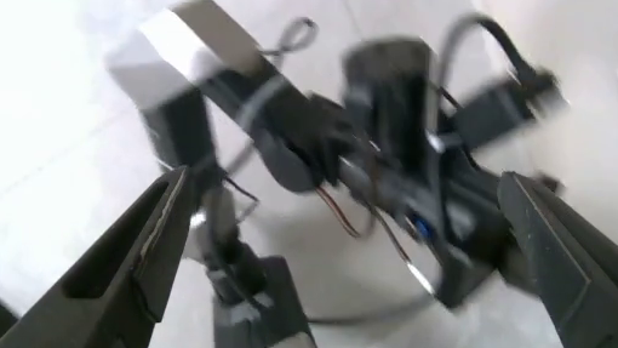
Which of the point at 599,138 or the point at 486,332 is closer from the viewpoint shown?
the point at 599,138

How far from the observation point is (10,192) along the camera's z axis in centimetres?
65.3

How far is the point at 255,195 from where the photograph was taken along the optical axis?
2.608 feet

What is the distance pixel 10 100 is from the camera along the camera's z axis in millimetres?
622

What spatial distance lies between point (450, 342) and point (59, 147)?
0.877 meters

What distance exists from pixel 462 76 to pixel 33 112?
0.756 meters

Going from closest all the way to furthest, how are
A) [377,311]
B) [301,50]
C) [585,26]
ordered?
[585,26] < [301,50] < [377,311]

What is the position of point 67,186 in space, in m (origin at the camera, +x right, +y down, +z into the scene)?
(-0.403, 0.021, 0.672)

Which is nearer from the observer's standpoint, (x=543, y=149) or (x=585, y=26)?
(x=585, y=26)

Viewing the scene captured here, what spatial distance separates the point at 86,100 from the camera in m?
0.640

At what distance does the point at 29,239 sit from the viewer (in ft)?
2.249

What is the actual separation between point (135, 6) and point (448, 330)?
0.914 meters

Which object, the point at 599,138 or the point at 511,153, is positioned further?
the point at 511,153

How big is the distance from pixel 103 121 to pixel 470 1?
2.196 feet

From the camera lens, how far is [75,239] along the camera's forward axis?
0.706 metres

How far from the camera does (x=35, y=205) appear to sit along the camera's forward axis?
26.34 inches

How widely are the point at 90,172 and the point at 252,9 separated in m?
0.387

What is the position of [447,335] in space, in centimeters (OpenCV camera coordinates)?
(32.7, 37.8, 90.1)

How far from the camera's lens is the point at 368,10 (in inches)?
27.83

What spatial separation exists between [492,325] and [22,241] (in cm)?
94.7

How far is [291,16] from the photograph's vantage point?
2.291 ft

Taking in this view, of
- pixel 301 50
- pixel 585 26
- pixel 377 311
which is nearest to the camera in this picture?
pixel 585 26

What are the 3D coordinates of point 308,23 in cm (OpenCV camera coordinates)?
(0.1, -26.1, 69.8)
